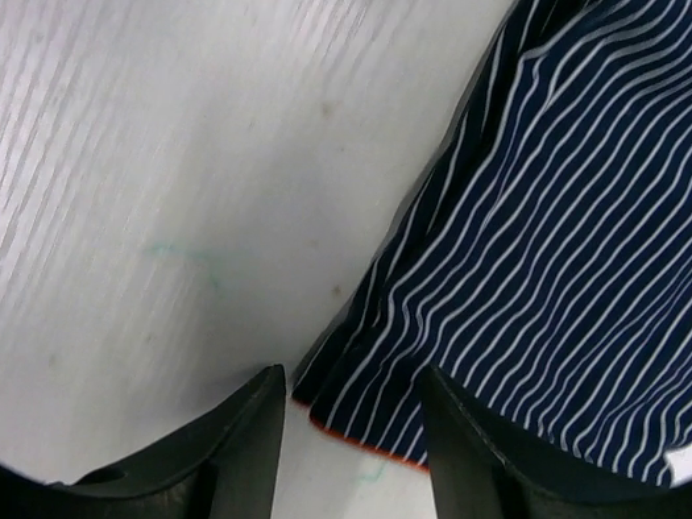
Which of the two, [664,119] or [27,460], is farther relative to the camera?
[664,119]

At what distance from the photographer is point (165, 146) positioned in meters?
0.13

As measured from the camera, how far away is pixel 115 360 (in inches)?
5.43

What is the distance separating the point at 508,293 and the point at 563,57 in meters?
0.07

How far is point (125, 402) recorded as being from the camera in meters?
0.14

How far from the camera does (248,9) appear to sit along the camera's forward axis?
0.406 feet

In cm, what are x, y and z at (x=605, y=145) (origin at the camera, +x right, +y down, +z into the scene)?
(7.8, -3.4, 15.5)

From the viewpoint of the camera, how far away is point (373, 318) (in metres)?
0.15

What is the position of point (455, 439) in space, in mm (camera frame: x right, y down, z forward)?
(21, 35, 98)

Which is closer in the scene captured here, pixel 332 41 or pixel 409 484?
pixel 332 41

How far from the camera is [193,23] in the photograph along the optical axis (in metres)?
0.12

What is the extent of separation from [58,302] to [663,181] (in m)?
0.18

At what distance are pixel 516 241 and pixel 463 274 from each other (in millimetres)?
19

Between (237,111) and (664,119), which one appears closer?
(237,111)

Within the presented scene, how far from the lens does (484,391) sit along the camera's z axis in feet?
0.55

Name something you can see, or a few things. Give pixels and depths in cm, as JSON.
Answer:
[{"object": "cloth", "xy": [581, 216], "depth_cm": 16.1}]

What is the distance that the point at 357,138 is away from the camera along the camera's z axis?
0.14 metres

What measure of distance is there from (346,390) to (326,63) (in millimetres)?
92
